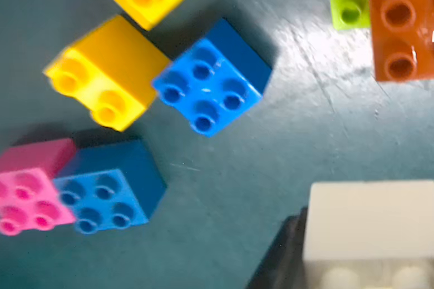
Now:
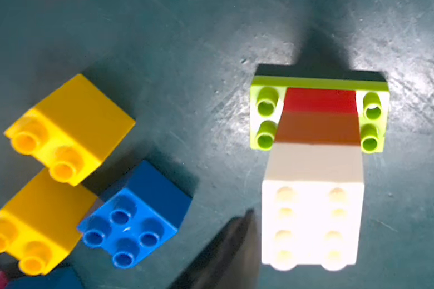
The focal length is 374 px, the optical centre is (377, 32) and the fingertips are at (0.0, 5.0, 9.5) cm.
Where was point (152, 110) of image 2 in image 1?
out of view
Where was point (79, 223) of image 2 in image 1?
[154, 79]
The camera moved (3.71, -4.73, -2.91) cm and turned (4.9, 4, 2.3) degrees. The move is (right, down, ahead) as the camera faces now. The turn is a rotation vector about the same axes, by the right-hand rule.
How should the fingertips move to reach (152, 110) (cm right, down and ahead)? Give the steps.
Match in image 1: out of view, so can't triangulate
Depth ~ 17.4 cm
Right of the camera ~ -10.5 cm
Down from the camera ~ 3.4 cm
Offset = (right, down, depth) - fingertips = (-10.5, 3.4, 17.4) - (0.0, 5.0, 9.5) = (-10.5, -1.6, 7.9) cm
If I closed now, would that point be between the fingertips? no
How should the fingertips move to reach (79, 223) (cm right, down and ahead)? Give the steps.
Match in image 1: (154, 79)
Lens distortion: small, but non-square pixels can throw off triangulation
Depth ~ 16.8 cm
Right of the camera ~ -13.4 cm
Down from the camera ~ 8.1 cm
Offset = (right, down, depth) - fingertips = (-13.4, 8.1, 16.8) - (0.0, 5.0, 9.5) = (-13.4, 3.1, 7.3) cm
If I closed now, would that point be between the fingertips? no
